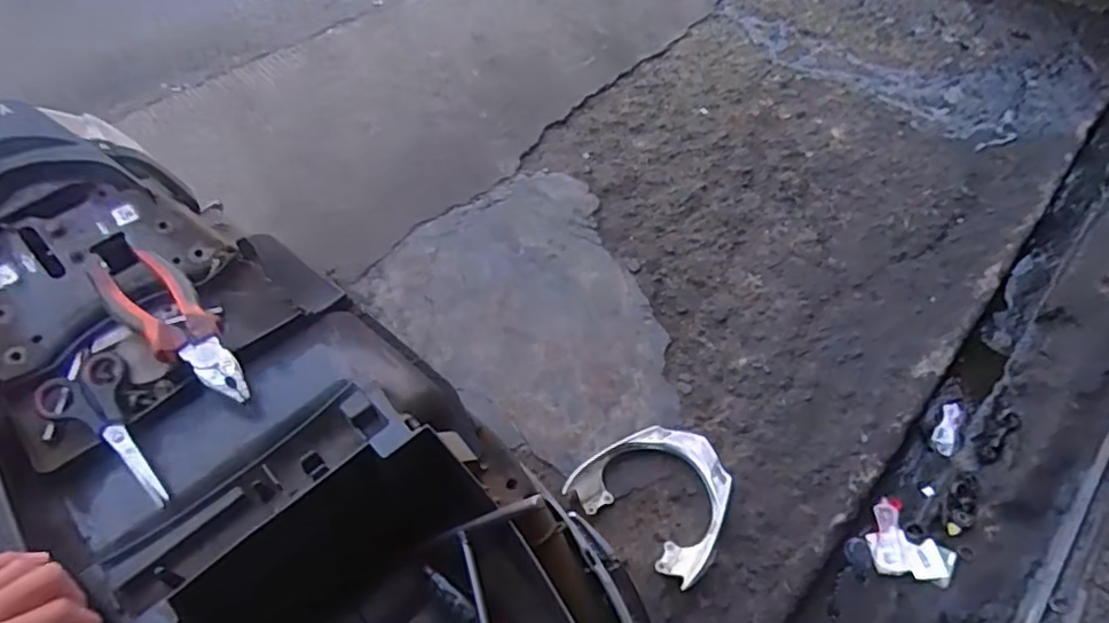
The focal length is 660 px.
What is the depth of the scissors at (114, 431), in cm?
48.1
